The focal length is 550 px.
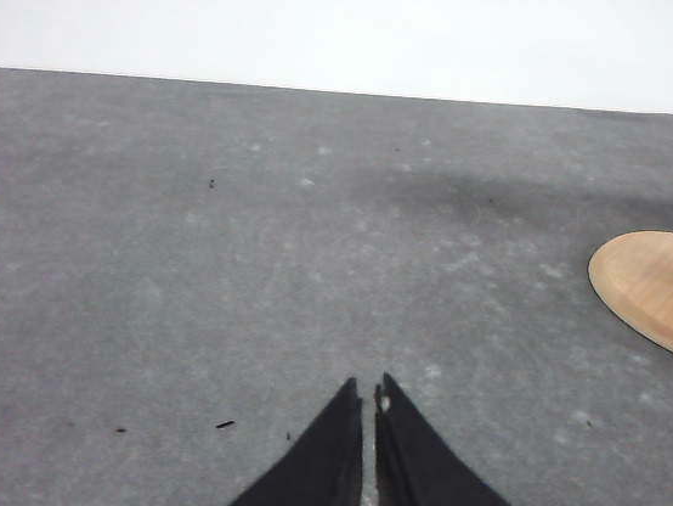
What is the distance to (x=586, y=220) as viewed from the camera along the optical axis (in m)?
0.46

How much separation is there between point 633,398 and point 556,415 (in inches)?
1.91

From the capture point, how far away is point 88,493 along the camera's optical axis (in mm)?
224

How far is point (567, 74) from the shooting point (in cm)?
71.1

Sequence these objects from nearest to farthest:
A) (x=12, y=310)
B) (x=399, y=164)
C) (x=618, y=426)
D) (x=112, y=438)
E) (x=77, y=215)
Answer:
(x=112, y=438)
(x=618, y=426)
(x=12, y=310)
(x=77, y=215)
(x=399, y=164)

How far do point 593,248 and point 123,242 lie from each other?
342 mm

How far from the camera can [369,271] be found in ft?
1.21

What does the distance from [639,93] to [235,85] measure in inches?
20.95

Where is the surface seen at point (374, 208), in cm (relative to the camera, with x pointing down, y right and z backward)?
(-3.6, 3.1, -44.8)

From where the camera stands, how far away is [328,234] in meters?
0.41

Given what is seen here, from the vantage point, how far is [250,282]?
1.148 ft

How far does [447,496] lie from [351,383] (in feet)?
0.17

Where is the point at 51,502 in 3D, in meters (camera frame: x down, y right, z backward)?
(0.097, -0.110, -0.219)

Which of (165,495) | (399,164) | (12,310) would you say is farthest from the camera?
(399,164)

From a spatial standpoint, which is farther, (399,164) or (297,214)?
(399,164)

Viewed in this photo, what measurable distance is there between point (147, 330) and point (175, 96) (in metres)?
0.41

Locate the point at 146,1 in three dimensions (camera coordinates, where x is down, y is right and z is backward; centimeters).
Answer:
(-28.7, -21.6, -65.4)

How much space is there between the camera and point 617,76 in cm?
71.3

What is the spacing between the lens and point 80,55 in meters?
0.68

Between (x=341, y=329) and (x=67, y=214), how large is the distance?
22.2cm

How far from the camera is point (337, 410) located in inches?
4.26

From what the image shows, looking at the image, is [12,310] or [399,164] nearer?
[12,310]

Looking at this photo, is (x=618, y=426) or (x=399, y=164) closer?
(x=618, y=426)
